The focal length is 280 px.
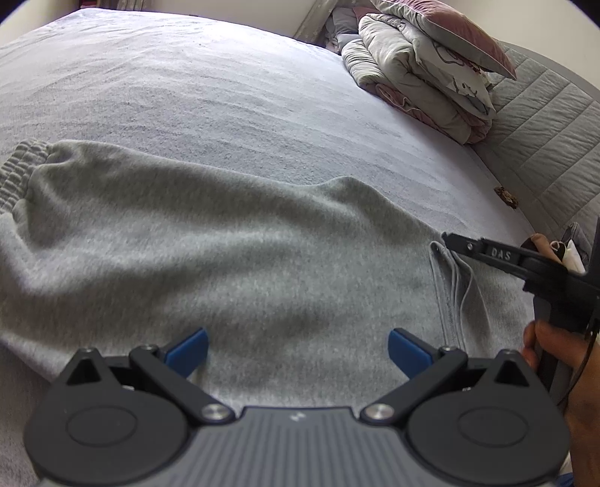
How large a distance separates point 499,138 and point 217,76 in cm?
101.7

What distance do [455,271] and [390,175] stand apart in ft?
0.618

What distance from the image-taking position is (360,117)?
0.526 metres

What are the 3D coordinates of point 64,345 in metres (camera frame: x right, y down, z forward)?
(-0.127, 0.045, 0.108)

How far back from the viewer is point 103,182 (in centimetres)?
16.2

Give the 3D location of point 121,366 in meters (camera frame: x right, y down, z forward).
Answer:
(-0.060, 0.035, 0.077)

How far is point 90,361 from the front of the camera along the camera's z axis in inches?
2.76

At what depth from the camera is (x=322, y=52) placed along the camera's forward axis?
1.015 meters

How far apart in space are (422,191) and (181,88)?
16.27 inches

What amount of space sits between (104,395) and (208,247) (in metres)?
0.133

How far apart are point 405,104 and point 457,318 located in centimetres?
79.5

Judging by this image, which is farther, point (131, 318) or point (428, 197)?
point (428, 197)

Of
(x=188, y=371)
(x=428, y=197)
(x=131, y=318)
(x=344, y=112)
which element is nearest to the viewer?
(x=188, y=371)

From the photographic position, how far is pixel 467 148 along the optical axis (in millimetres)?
864

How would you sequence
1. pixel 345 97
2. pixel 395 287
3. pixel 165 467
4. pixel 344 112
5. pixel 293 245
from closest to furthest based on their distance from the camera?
1. pixel 165 467
2. pixel 293 245
3. pixel 395 287
4. pixel 344 112
5. pixel 345 97

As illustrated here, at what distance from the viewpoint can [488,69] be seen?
2.012 feet

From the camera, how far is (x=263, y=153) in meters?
0.303

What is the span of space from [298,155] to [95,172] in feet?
0.771

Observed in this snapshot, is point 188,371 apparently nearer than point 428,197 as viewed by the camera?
Yes

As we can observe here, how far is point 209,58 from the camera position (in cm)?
47.5

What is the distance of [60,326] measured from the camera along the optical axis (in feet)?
0.361

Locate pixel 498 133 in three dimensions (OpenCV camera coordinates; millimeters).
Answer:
(795, -514, 802)

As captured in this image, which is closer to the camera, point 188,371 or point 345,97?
point 188,371
